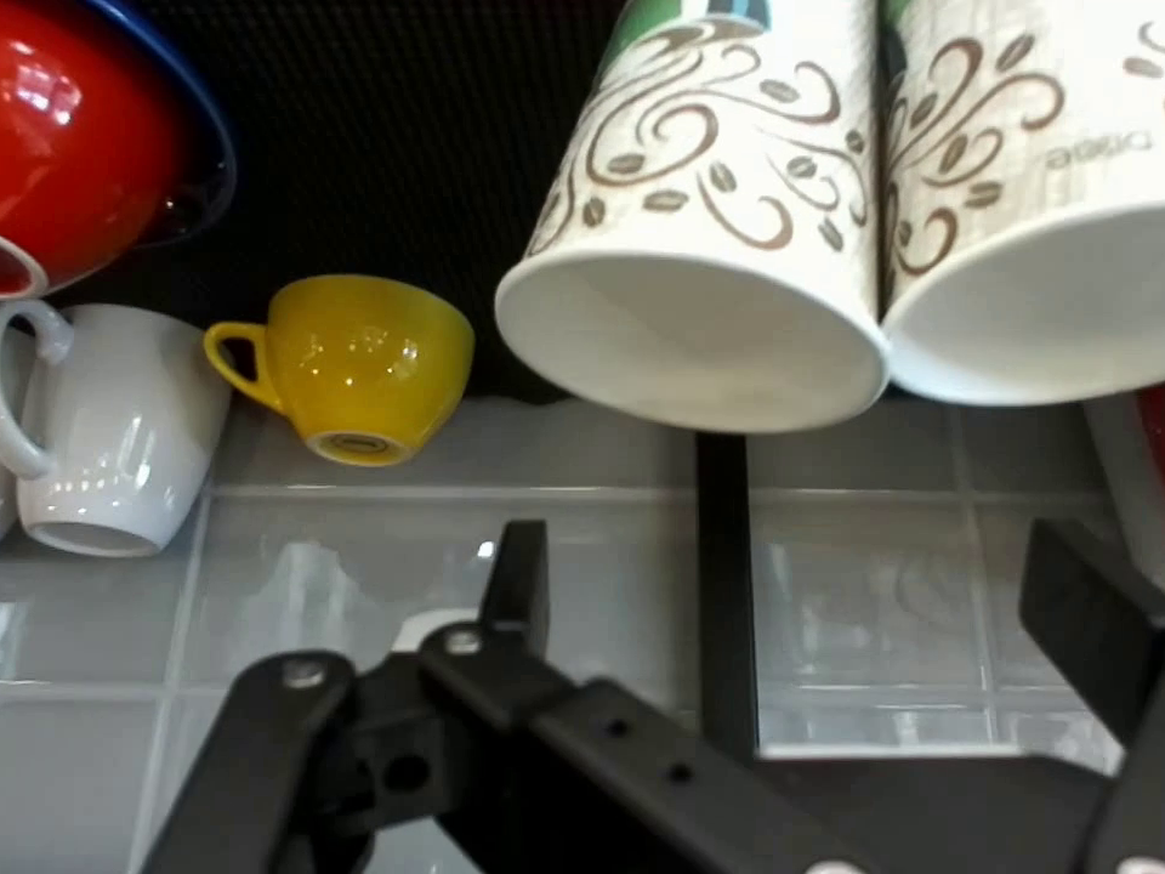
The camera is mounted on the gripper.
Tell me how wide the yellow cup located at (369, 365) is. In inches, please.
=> roughly 3.6 in
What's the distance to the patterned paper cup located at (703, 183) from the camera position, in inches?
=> roughly 6.5 in
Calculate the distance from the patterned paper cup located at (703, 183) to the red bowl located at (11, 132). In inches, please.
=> roughly 7.4 in
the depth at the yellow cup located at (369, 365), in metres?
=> roughly 0.380 m
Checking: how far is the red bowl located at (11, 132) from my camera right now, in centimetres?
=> roughly 23.2 cm
